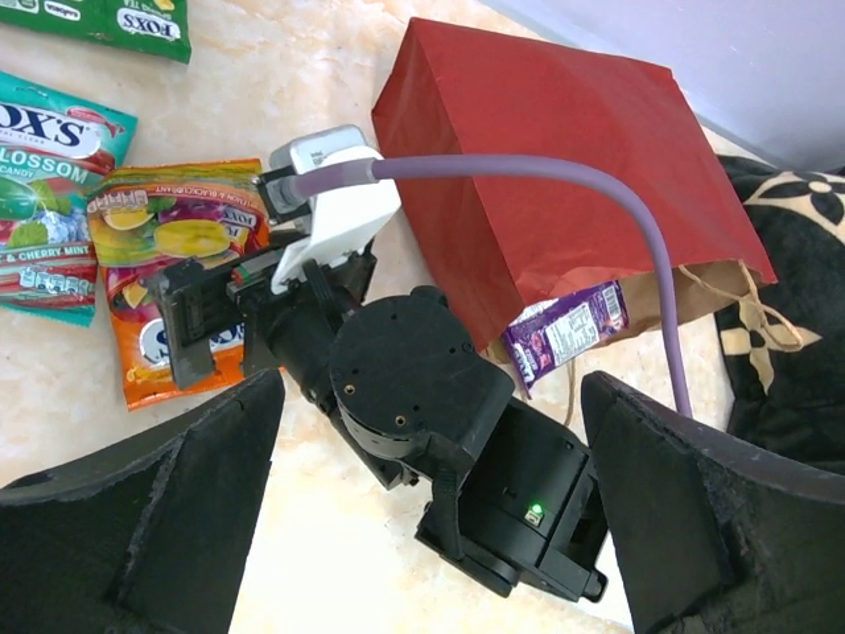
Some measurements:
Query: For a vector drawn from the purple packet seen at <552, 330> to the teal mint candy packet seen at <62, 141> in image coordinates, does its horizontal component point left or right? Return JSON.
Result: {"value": "left"}
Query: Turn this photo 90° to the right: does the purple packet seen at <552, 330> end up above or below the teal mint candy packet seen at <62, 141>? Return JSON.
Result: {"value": "below"}
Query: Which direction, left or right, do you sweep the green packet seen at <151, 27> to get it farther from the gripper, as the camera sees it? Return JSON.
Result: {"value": "left"}
